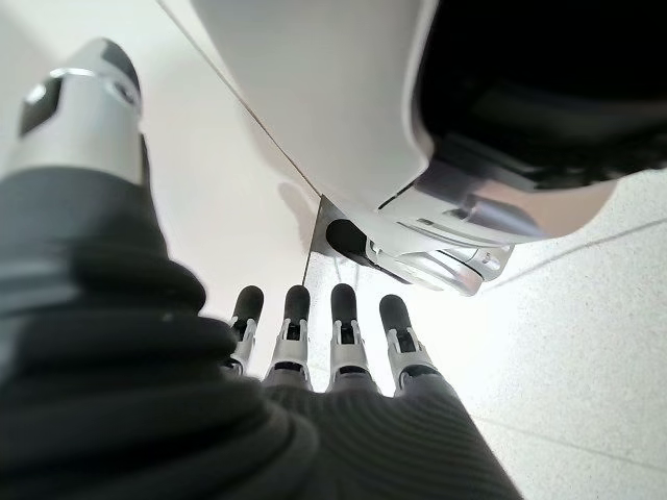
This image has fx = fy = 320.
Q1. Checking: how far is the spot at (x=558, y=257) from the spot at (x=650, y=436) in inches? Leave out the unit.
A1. 11

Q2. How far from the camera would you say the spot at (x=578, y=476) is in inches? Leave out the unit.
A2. 19

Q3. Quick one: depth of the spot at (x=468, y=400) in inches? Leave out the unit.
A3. 21

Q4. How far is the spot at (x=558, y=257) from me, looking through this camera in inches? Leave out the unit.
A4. 21

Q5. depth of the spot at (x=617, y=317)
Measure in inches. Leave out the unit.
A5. 20

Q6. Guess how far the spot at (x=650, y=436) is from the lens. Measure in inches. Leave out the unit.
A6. 19

